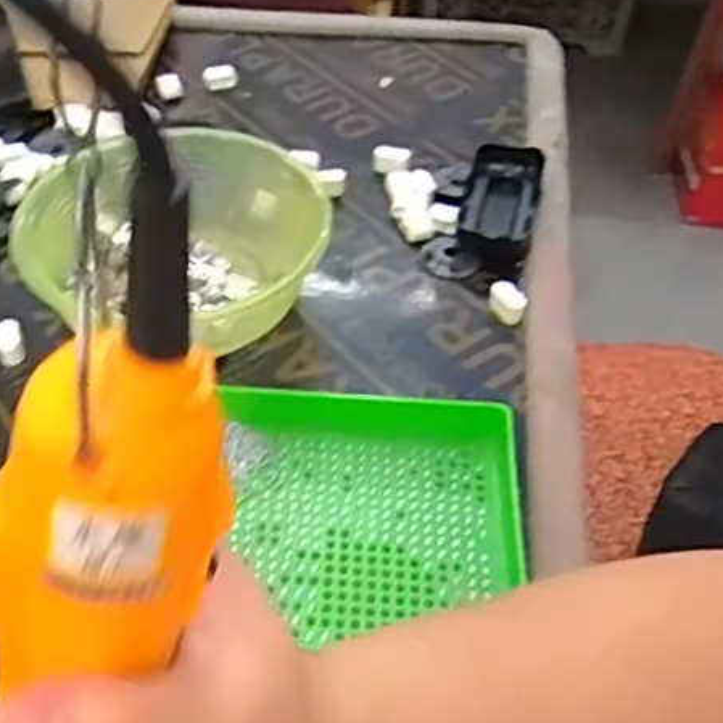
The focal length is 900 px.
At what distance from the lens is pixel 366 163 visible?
0.69 meters

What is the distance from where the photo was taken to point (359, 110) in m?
0.75

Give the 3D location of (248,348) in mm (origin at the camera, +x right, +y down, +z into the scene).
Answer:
(-70, -8, 551)

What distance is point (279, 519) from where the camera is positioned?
1.501 ft

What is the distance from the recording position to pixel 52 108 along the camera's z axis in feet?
2.36

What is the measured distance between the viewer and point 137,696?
17.1 cm

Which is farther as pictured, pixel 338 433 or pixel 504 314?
pixel 504 314

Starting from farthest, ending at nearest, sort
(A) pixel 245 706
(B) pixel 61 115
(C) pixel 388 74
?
(C) pixel 388 74
(B) pixel 61 115
(A) pixel 245 706

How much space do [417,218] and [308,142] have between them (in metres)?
0.13

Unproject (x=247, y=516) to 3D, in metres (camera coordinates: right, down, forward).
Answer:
(-0.059, 0.080, 0.456)

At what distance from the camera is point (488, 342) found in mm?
575

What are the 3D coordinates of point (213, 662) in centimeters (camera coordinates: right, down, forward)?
(-3.2, 6.5, 19.1)

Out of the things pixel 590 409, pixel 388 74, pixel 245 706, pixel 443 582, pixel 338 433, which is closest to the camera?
pixel 245 706

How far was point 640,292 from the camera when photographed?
1.83m

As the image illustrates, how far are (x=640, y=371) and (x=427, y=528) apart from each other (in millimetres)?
538

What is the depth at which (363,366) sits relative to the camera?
561 millimetres

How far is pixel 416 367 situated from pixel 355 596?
17.4cm

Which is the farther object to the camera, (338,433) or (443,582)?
(338,433)

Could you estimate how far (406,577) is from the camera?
44.2 centimetres

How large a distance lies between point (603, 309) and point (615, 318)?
0.095ft

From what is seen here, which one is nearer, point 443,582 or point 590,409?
point 443,582

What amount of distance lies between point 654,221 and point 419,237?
1.25m

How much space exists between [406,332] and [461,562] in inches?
6.89
